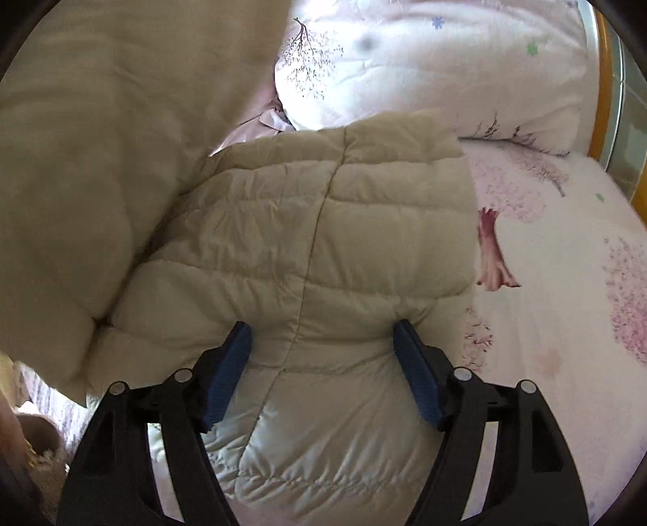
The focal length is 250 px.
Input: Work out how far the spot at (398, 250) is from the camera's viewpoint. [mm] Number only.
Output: 114
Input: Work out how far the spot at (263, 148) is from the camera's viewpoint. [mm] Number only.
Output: 160
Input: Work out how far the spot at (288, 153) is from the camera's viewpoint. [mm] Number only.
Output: 154
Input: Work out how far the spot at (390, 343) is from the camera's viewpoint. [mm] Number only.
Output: 109
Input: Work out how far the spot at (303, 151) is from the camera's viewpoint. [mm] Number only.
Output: 152
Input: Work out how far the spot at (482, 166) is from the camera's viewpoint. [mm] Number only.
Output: 251
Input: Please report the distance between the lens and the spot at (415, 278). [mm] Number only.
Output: 111
